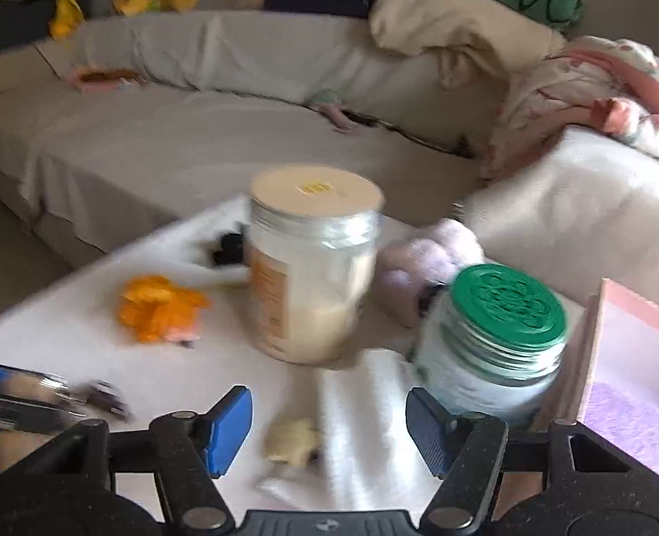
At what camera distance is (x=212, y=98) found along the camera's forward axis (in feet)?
3.559

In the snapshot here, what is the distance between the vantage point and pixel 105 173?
700mm

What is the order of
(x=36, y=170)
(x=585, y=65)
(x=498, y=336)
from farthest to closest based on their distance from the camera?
(x=36, y=170), (x=585, y=65), (x=498, y=336)

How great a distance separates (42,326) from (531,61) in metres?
0.908

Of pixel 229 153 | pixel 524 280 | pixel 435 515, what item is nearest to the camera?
pixel 435 515

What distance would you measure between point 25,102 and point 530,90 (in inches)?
62.62

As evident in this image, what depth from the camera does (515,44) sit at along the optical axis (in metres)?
0.714

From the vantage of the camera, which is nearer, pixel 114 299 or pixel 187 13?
pixel 114 299

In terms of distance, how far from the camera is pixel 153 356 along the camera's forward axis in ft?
0.811

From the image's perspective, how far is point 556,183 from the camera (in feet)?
0.985

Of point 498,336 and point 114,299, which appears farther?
point 114,299

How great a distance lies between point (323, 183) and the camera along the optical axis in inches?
9.54

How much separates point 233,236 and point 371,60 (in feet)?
2.610

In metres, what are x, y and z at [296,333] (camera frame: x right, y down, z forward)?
(-0.019, 0.037, 0.239)

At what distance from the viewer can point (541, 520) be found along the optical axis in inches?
1.94

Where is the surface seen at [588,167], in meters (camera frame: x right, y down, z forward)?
(0.215, -0.087, 0.294)

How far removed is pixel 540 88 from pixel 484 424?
2.023 feet

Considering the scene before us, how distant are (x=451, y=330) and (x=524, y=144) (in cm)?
47.8

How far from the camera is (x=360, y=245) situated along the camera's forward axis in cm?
21.9

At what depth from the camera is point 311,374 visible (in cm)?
25.2

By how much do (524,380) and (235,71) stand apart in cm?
124.9

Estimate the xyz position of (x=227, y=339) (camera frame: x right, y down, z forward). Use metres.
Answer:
(-0.068, 0.046, 0.268)
